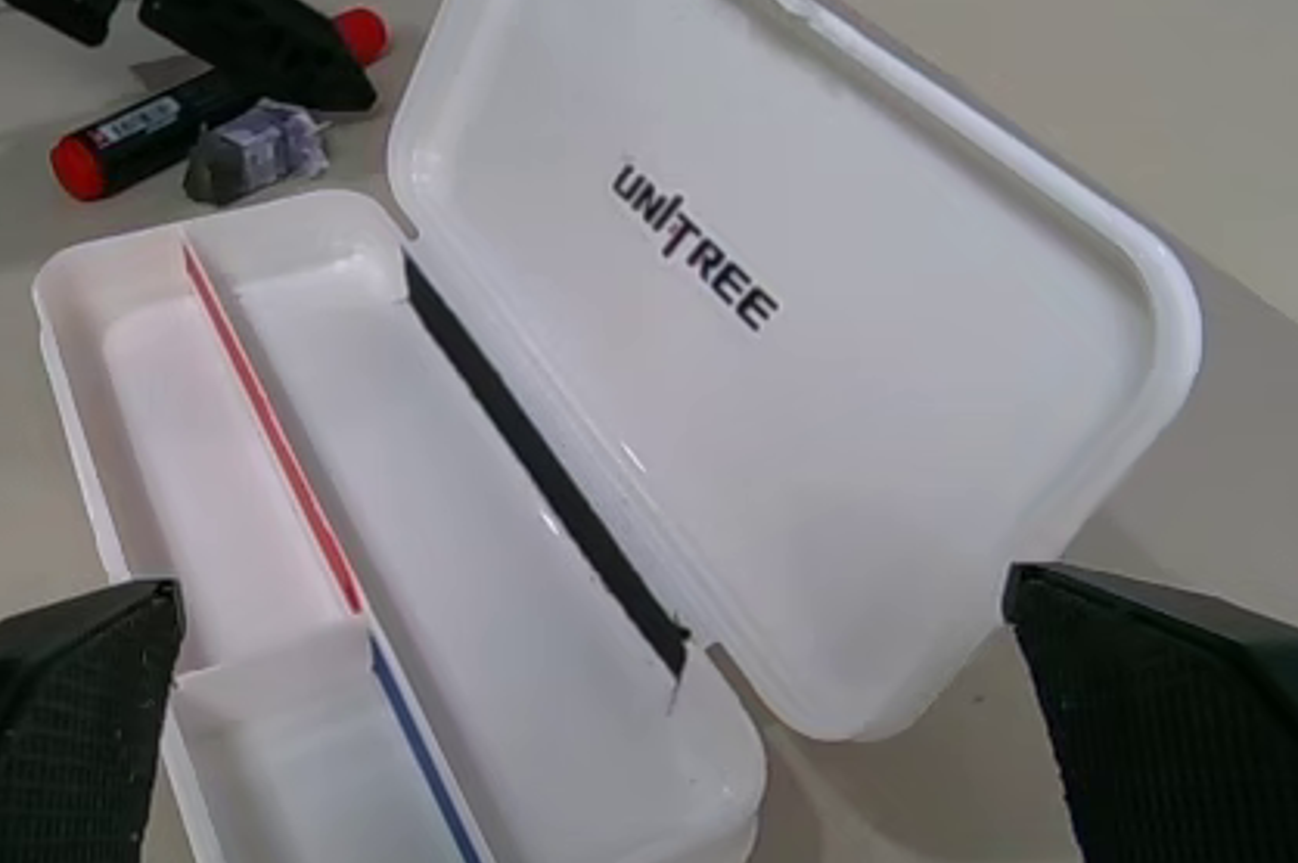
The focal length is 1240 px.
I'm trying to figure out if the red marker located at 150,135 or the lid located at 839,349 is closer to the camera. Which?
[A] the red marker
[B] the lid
B
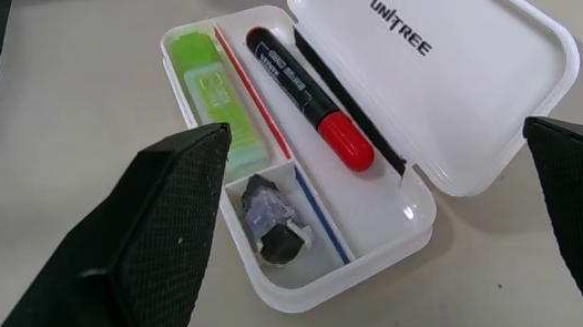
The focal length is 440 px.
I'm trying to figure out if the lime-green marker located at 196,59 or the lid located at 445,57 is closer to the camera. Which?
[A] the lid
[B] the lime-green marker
A
